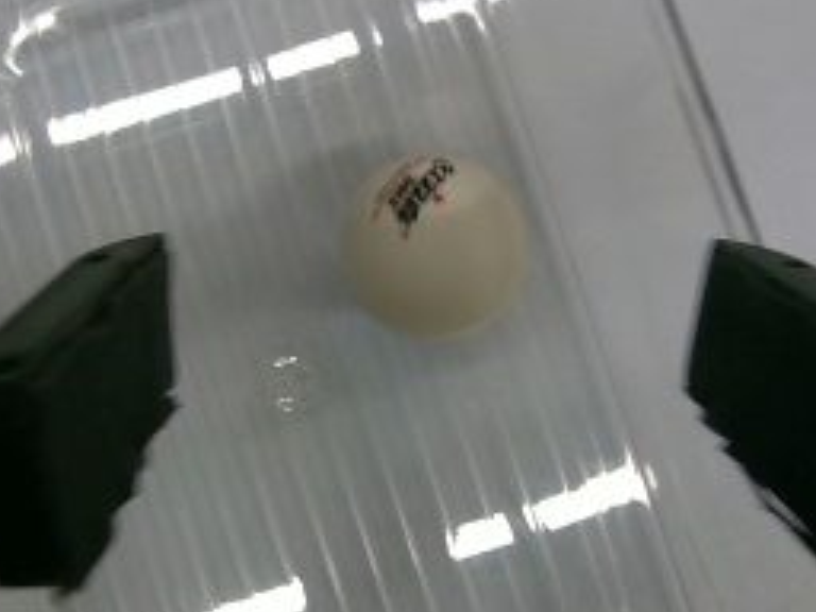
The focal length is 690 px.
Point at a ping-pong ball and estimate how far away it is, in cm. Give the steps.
Location: (431, 234)
Endpoints: (342, 247), (524, 247)
Apparent size = 524 - 342 = 182 px
Physical size: about 3.9 cm
Depth = focal length * physical size / apparent size = 690 * 3.9 / 182 = 14.8 cm
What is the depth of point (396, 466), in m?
0.17
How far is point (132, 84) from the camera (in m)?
0.17
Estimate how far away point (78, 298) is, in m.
0.08
